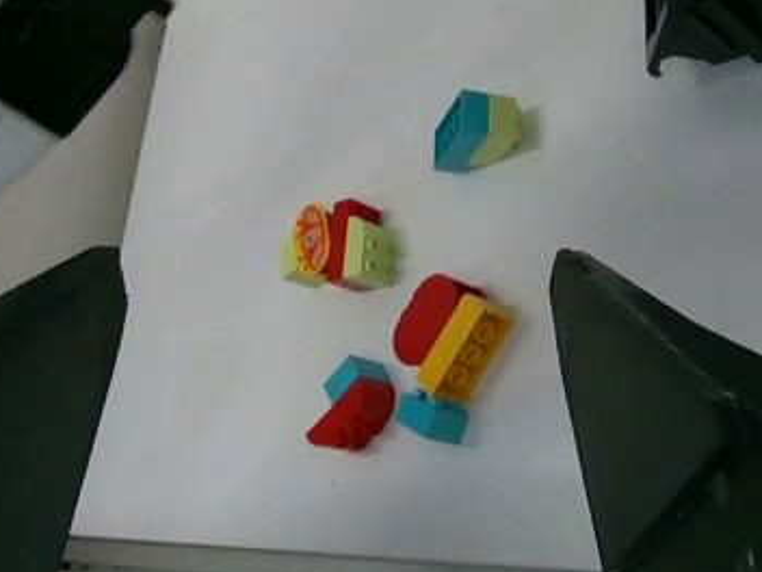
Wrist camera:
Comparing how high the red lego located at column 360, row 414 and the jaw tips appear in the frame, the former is lower.
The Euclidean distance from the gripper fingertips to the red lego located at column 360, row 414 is 17.3in.
